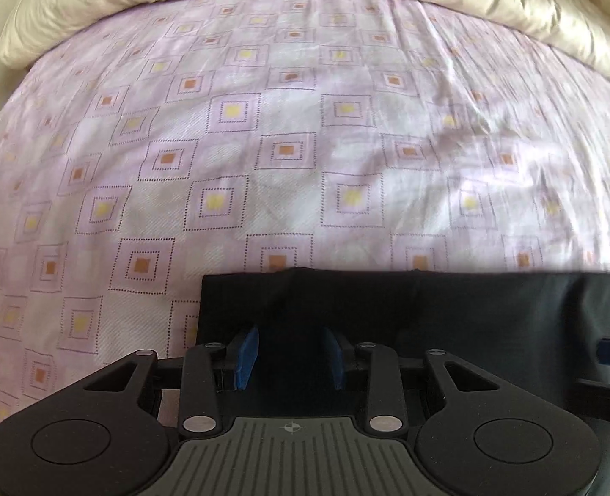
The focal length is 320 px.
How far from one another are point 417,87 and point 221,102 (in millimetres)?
169

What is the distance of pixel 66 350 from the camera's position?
0.507 feet

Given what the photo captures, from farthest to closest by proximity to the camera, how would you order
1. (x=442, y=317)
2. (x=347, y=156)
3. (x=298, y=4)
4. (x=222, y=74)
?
(x=298, y=4)
(x=222, y=74)
(x=347, y=156)
(x=442, y=317)

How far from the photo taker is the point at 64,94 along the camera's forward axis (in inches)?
9.77

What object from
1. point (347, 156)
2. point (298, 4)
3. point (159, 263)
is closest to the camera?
point (159, 263)

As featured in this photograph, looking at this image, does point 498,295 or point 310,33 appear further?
point 310,33

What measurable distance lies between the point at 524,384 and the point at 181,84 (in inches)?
13.74

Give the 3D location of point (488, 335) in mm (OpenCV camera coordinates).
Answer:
(109, 51, 158)

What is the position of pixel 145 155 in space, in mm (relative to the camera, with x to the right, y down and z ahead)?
(-119, -70, 208)

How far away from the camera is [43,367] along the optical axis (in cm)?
14.9

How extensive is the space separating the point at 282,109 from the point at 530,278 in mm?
214

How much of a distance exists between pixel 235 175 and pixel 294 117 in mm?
66

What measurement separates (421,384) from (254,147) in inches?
7.12

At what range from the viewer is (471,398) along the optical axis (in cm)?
6.2

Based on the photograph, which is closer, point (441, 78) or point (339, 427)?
point (339, 427)

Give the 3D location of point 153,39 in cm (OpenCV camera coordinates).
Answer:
(-17.0, -24.2, 27.3)

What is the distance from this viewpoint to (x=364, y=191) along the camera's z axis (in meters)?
0.198

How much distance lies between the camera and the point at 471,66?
26.5 centimetres

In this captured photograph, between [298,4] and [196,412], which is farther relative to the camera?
[298,4]

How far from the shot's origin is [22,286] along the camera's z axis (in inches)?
6.65

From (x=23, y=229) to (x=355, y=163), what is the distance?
27.5 cm

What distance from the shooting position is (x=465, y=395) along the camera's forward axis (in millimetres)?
64

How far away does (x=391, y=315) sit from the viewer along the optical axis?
14.8cm
